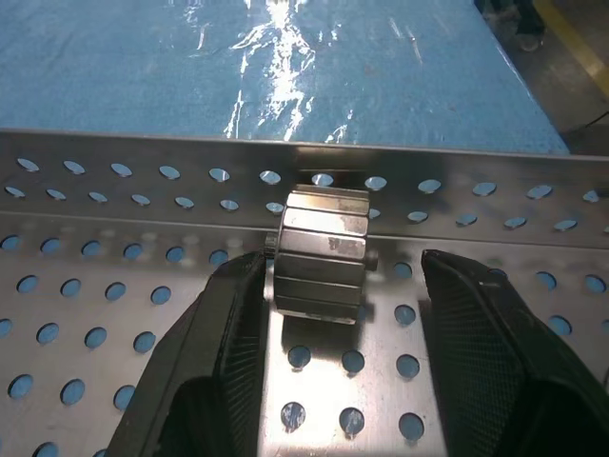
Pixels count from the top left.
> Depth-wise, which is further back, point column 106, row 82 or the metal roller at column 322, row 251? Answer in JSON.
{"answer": "point column 106, row 82"}
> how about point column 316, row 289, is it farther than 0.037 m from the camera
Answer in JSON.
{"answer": true}
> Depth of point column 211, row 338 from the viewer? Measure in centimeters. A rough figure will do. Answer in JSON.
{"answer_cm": 7}
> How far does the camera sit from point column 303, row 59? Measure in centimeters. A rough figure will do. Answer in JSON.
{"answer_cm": 18}
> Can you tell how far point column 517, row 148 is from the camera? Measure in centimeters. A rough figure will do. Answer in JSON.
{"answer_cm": 14}
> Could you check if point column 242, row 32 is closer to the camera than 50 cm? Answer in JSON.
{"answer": true}
